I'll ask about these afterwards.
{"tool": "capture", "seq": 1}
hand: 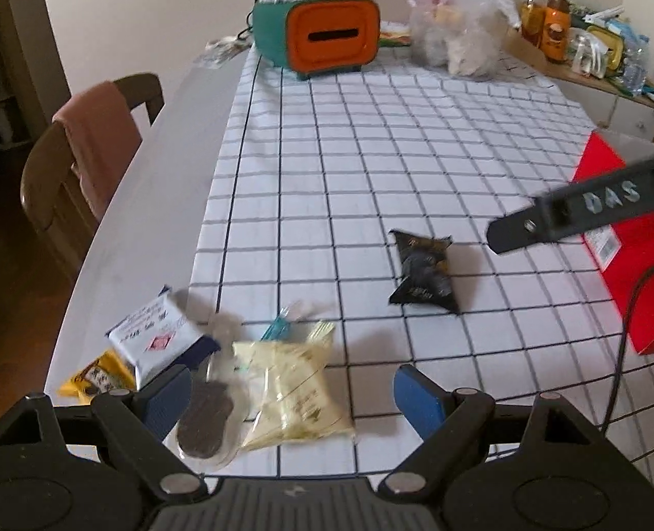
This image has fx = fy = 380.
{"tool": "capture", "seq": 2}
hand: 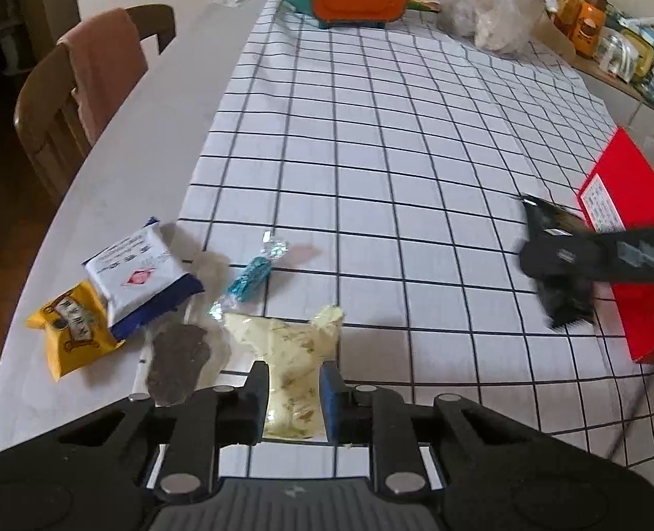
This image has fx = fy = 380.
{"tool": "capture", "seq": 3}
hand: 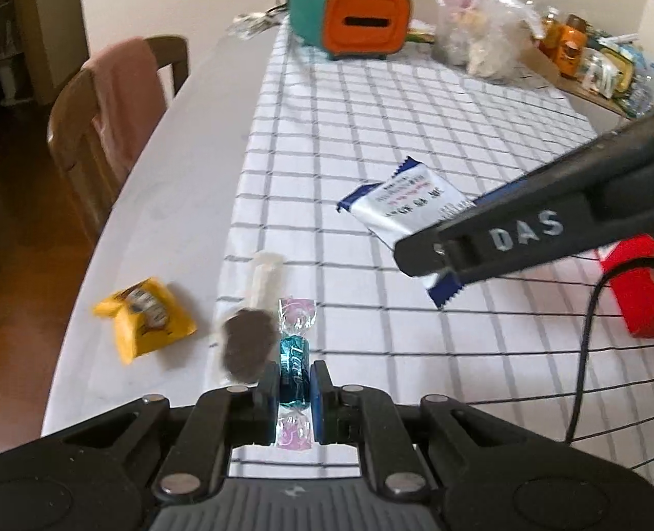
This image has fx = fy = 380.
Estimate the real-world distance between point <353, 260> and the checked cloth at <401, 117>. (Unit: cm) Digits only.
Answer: 28.3
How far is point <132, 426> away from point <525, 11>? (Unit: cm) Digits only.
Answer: 76.4
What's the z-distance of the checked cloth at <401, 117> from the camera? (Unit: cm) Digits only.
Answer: 49.5
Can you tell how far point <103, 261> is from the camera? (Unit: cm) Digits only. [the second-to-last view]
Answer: 22.8
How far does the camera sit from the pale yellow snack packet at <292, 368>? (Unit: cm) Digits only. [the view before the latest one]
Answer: 14.2
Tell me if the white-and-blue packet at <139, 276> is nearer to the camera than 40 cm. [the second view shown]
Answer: yep
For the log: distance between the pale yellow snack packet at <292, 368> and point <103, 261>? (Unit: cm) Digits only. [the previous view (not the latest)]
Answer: 16.9
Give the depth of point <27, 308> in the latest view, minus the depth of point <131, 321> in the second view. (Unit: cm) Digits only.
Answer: 82.5
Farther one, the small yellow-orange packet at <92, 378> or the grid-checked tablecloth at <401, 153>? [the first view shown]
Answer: grid-checked tablecloth
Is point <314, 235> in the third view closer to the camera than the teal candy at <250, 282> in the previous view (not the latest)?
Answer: nope
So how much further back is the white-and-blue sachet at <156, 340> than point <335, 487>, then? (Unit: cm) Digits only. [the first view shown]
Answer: 18.5
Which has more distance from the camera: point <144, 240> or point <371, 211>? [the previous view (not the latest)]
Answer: point <371, 211>
